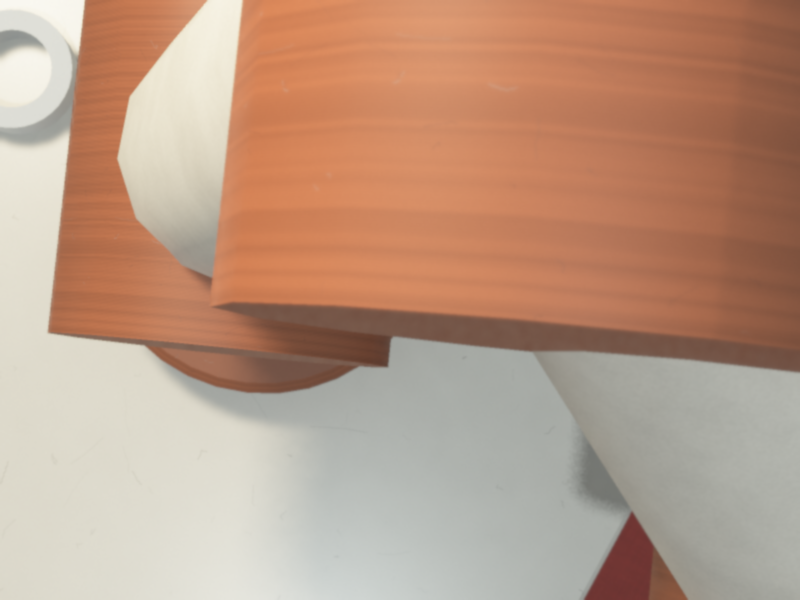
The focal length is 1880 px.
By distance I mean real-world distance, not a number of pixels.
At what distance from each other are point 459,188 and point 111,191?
33.0 centimetres

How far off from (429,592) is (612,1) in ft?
1.875

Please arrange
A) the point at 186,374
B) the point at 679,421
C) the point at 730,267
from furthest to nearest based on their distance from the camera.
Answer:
1. the point at 186,374
2. the point at 679,421
3. the point at 730,267

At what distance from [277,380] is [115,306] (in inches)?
8.21

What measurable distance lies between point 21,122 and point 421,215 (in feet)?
1.836

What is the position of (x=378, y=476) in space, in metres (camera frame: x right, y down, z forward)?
(-0.009, 0.073, 0.779)

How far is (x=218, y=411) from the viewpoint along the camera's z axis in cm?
77.9

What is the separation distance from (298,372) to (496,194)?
52.2 cm

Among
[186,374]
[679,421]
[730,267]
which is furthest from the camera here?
[186,374]

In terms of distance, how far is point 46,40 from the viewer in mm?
767

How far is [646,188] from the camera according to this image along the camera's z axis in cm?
22.6

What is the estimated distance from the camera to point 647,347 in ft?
0.874

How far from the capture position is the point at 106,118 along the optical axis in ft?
1.810

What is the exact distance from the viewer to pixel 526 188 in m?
0.226

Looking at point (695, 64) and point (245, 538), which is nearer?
point (695, 64)

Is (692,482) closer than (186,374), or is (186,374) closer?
(692,482)

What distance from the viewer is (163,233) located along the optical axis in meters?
0.521

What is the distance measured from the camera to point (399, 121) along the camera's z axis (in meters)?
0.234

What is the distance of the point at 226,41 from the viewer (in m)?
0.367

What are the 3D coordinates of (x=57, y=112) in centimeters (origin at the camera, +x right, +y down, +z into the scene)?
(-14.1, -7.7, 77.3)

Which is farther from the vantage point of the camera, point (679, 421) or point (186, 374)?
point (186, 374)

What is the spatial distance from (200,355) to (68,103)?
124 millimetres

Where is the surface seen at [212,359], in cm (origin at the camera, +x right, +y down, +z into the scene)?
(-7.4, 2.4, 74.5)
